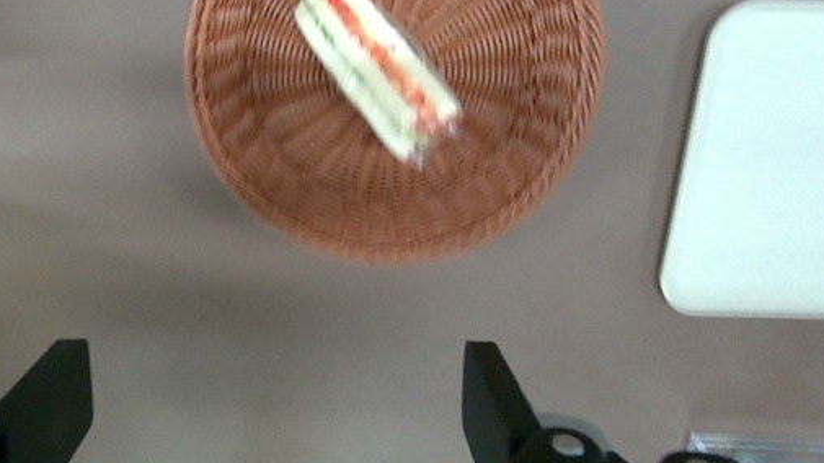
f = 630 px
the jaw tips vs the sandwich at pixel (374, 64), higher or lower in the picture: lower
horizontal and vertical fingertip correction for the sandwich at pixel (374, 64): 4 cm right; 6 cm up
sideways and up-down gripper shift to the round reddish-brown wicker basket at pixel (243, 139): 5 cm left; 0 cm up
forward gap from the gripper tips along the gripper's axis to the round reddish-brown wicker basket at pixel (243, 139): 33 cm
